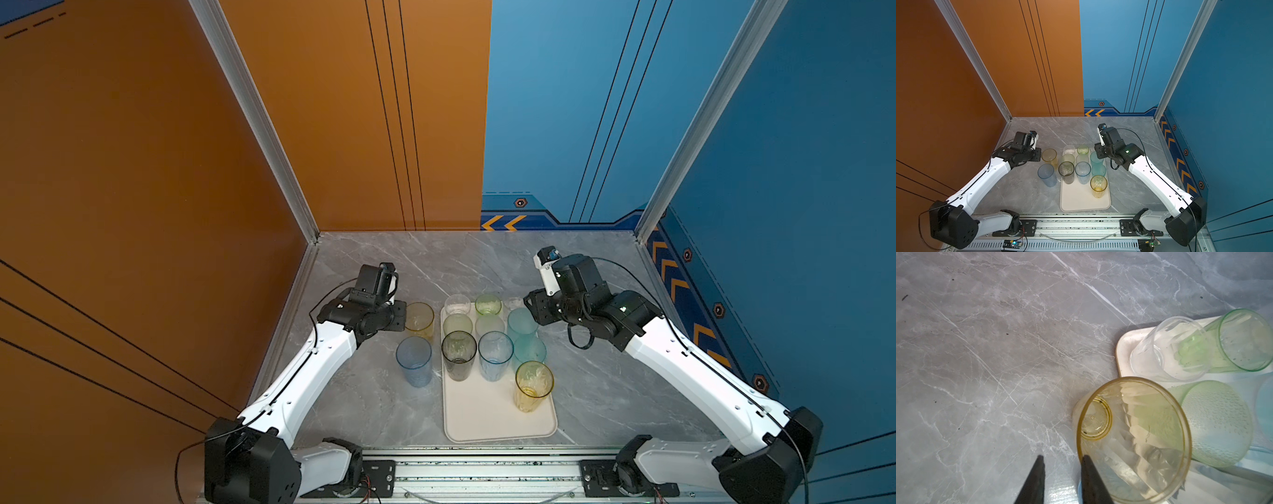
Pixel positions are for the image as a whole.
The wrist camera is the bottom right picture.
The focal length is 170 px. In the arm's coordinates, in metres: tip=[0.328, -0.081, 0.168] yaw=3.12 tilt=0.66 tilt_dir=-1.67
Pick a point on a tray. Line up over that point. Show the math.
Tray: pixel (1121, 346)
Spot straight below the gripper: (1056, 428)
Gap right in the image ≈ 0.103 m
Gap up in the image ≈ 0.117 m
Image right, in the arm's axes = (cos(yaw), sin(yaw)) = (cos(3.12), sin(3.12)) = (-1.000, 0.022)
Image up, in the arm's axes = (-sin(yaw), cos(yaw)) = (-0.022, -1.000)
Move = gap right * image right + gap up * image up = 0.103 * (-1.000, 0.022) + 0.117 * (-0.022, -1.000) = (-0.106, -0.115) m
New position = tip + move = (0.328, -0.081) + (-0.106, -0.115) = (0.222, -0.196) m
Length of the move = sqrt((-0.106)^2 + (-0.115)^2) = 0.156 m
Lined up already (within 0.02 m)? 0.156 >= 0.02, so no
